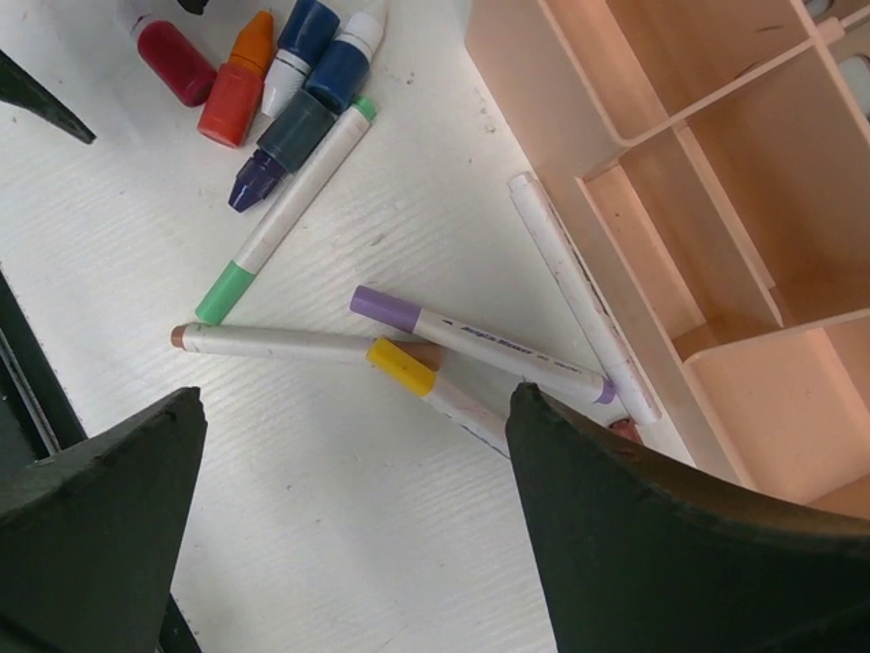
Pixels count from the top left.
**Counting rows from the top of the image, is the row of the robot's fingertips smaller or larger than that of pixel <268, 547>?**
smaller

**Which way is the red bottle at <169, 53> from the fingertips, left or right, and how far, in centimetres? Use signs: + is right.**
-8.2

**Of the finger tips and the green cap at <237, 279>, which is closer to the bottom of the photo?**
the finger tips

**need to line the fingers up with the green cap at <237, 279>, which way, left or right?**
left

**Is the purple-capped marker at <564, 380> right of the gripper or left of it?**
right

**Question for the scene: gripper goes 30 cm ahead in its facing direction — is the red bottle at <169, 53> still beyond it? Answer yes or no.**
no

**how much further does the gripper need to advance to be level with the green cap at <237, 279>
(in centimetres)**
10.5

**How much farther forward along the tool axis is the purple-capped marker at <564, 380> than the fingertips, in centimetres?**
6.5

